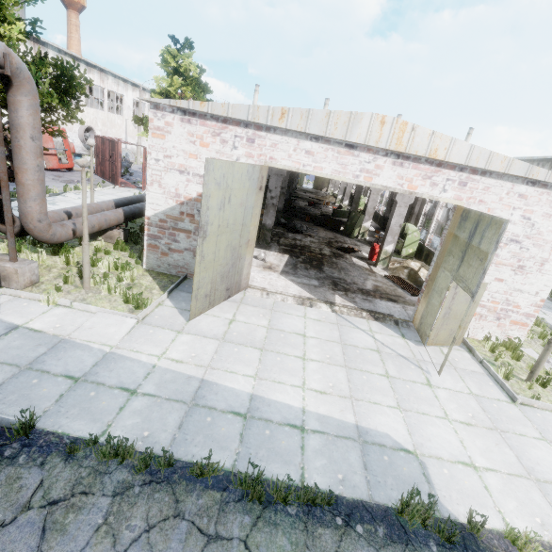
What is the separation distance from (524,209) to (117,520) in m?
11.0

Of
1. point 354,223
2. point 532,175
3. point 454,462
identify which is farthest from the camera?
point 354,223

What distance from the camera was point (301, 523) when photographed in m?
3.94

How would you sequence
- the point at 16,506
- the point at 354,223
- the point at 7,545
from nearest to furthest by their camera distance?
1. the point at 7,545
2. the point at 16,506
3. the point at 354,223

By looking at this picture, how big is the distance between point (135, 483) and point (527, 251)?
10.8m

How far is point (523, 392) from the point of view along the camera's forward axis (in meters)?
7.49

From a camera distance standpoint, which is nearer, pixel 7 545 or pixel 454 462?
pixel 7 545

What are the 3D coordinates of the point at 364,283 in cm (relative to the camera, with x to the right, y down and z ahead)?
(367, 27, 1248)

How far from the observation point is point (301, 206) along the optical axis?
30.2 meters

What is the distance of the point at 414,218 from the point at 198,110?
16125 mm

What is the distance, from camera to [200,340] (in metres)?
7.06

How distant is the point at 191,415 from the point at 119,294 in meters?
4.61

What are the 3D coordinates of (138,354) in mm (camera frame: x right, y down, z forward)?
(-2791, 1590, 6255)

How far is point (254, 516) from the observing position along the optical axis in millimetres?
3914

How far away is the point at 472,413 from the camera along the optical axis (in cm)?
644

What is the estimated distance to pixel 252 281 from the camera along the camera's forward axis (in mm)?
10535

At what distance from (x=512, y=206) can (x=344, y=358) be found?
21.0ft

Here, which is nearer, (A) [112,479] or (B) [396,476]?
(A) [112,479]

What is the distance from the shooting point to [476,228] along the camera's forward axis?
23.2 feet

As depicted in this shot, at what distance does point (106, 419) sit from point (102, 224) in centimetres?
751

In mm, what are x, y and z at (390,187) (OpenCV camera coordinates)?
(3243, -2509, 8398)

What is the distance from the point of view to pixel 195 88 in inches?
784

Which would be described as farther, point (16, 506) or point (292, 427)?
point (292, 427)
